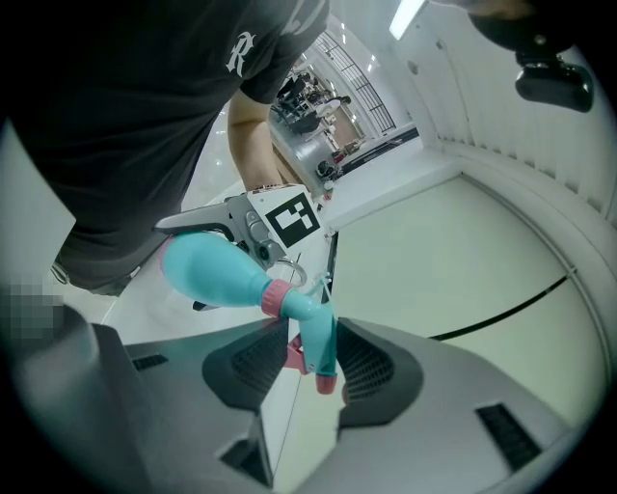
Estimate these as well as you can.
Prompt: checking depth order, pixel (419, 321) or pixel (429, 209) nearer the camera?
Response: Pixel (419, 321), it seems.

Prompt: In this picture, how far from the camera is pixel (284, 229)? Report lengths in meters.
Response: Approximately 0.19 metres.

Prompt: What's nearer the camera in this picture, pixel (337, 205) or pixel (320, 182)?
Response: Pixel (337, 205) is closer to the camera.

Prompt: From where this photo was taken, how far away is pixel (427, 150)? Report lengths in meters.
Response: Approximately 2.11 metres.

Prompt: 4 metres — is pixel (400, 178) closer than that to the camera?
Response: Yes.

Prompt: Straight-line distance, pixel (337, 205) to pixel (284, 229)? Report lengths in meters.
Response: It comes to 2.64 metres.

